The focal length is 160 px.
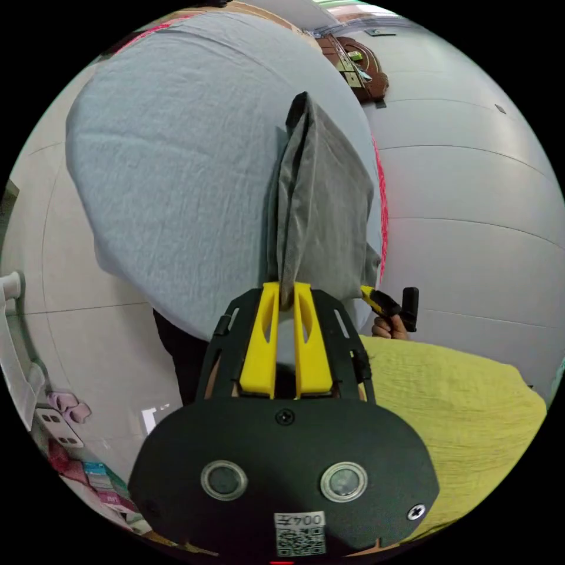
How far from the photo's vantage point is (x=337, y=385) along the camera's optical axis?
0.060 metres

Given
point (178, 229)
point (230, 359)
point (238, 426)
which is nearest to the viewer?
point (238, 426)

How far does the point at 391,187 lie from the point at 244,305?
1221 millimetres

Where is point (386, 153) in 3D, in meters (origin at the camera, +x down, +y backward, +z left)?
(-0.930, -0.789, -0.695)

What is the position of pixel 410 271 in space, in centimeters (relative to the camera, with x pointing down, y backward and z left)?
(-10.1, -83.8, -75.8)

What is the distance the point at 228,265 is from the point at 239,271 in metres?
0.015

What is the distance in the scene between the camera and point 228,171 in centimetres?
13.3

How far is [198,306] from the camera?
131 millimetres

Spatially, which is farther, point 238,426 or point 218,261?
point 218,261

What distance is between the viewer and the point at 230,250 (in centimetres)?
14.9

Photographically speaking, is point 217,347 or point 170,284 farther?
point 170,284

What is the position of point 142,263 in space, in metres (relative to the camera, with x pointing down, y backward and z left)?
(-0.018, -0.093, 0.104)

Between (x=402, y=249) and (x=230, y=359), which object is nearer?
(x=230, y=359)

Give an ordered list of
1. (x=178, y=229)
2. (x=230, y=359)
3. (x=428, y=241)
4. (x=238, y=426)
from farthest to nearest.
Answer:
(x=428, y=241) > (x=178, y=229) > (x=230, y=359) > (x=238, y=426)

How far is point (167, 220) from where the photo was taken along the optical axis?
0.102 meters

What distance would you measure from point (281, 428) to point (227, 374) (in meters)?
0.033

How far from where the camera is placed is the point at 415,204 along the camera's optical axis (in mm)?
752

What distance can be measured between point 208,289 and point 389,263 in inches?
42.59

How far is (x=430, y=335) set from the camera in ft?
2.520

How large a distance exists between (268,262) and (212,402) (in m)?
0.152

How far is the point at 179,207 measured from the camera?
107 mm

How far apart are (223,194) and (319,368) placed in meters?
0.158

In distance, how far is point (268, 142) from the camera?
0.160m
